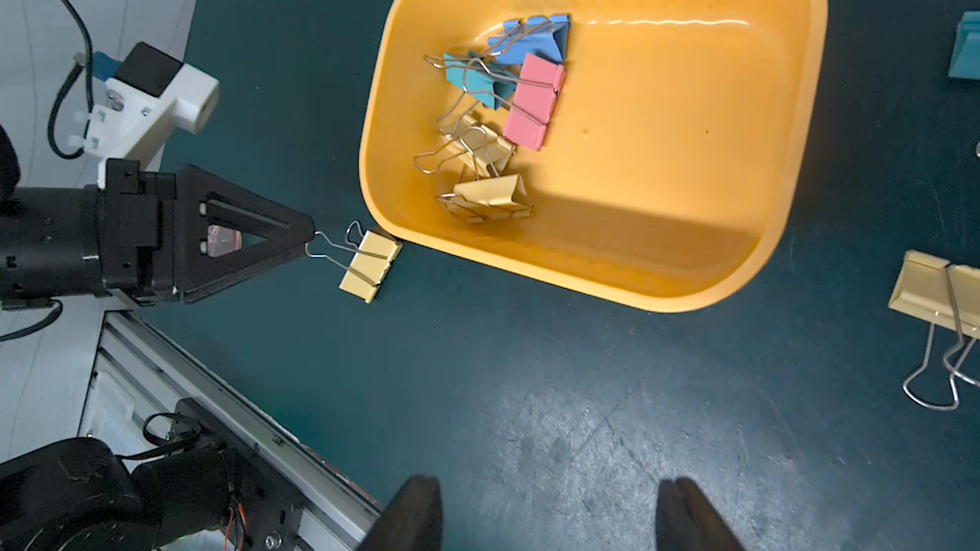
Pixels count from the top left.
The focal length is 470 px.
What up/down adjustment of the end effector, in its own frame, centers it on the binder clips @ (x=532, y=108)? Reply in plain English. Move 2.2 centimeters up.
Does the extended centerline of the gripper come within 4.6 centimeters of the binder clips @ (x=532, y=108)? Yes.
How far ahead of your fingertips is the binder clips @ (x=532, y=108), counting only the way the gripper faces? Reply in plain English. Around 24.1 centimeters forward.
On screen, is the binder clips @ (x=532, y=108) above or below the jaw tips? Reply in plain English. In the picture, the binder clips @ (x=532, y=108) is above the jaw tips.
